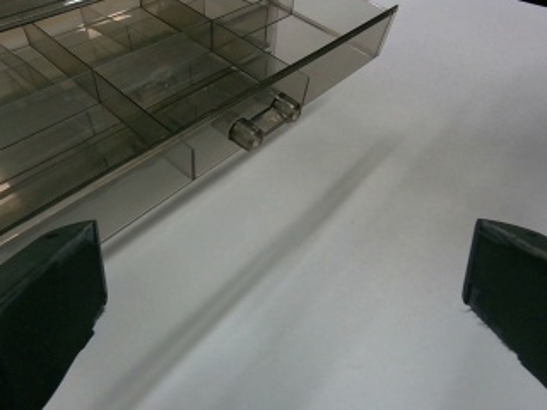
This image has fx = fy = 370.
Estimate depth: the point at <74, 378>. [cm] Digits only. 15.5
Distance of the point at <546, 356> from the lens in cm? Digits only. 7.4
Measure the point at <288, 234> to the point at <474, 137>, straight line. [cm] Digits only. 18.4
